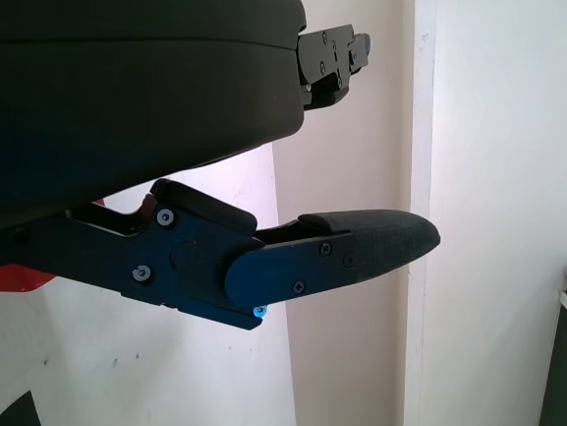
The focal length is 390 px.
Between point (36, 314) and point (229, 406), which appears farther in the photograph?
point (229, 406)

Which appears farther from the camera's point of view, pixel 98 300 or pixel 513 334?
pixel 513 334

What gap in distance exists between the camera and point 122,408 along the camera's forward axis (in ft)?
0.69

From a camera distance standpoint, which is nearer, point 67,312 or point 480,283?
point 67,312

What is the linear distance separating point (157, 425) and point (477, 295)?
0.62 meters

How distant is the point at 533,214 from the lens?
0.64m

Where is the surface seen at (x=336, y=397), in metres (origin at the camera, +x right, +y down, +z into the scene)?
(0.090, 0.315, 0.655)

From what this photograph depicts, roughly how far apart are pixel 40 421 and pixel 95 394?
33 millimetres

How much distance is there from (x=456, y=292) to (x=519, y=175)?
22.3 cm

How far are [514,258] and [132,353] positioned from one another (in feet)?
2.16

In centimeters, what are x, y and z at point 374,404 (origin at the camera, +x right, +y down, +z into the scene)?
(15.6, 32.8, 66.0)

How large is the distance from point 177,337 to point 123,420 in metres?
0.07

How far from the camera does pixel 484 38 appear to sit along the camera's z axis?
0.55m

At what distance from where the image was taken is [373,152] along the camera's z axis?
0.53 m

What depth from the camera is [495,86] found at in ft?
1.87

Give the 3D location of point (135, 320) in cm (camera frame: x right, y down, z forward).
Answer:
(-8.7, 6.3, 22.3)

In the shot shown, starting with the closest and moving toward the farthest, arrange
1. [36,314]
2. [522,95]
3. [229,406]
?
1. [36,314]
2. [229,406]
3. [522,95]

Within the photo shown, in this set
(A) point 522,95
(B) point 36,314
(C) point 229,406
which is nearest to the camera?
(B) point 36,314

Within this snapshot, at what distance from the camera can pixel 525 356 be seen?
0.74 meters

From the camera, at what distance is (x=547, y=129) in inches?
23.30

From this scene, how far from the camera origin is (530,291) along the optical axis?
68.9 cm

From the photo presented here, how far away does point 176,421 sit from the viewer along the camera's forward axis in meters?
0.27
